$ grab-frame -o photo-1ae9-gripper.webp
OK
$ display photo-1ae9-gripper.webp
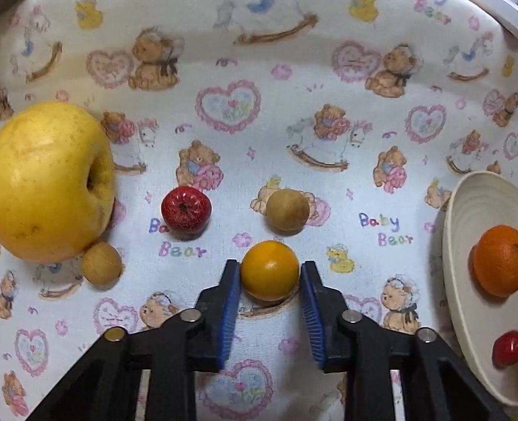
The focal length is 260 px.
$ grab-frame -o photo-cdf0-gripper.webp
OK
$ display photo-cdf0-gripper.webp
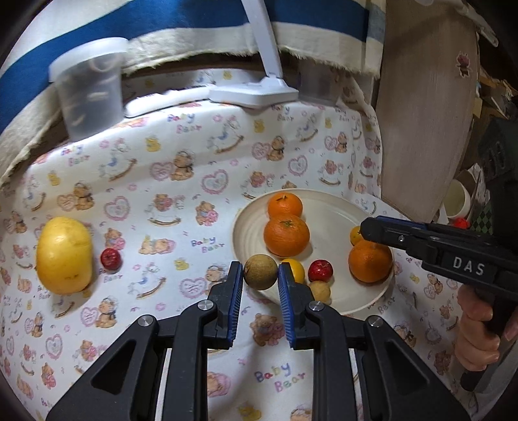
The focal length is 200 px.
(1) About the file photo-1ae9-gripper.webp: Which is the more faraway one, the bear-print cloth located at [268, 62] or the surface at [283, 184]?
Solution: The surface at [283, 184]
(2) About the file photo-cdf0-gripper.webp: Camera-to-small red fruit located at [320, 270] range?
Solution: 0.184 meters
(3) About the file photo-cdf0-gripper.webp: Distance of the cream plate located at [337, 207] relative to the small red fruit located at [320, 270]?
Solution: 0.129 meters
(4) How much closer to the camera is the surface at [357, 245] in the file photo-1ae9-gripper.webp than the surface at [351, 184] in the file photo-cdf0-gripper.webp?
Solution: 0.199 meters
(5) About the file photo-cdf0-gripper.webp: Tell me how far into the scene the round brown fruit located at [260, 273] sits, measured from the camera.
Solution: 0.117 meters
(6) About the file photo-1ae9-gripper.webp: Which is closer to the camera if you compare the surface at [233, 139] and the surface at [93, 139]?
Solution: The surface at [93, 139]
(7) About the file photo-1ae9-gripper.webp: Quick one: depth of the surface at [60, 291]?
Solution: 0.117 meters
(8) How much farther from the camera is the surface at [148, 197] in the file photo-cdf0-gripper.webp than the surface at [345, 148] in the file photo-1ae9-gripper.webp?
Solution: 0.060 meters
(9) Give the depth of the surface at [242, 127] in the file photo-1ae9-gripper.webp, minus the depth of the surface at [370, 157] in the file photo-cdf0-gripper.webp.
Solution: -0.217 meters
